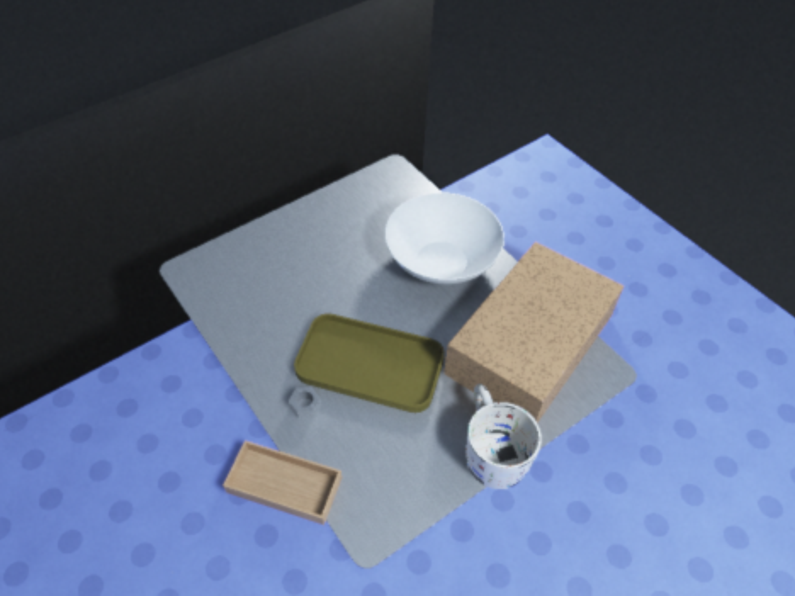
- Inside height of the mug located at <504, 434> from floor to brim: 0.059 m
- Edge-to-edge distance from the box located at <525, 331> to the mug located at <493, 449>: 0.010 m
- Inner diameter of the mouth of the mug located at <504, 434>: 0.072 m
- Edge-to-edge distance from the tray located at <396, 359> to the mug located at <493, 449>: 0.048 m
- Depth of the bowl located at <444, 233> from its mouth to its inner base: 0.053 m
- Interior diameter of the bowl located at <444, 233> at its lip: 0.154 m
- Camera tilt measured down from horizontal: 52°
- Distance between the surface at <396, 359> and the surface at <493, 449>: 0.162 m
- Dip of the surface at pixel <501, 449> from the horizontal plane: 0°
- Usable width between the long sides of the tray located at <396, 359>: 0.095 m
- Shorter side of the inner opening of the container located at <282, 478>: 0.051 m
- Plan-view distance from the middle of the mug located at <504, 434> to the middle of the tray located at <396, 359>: 0.192 m
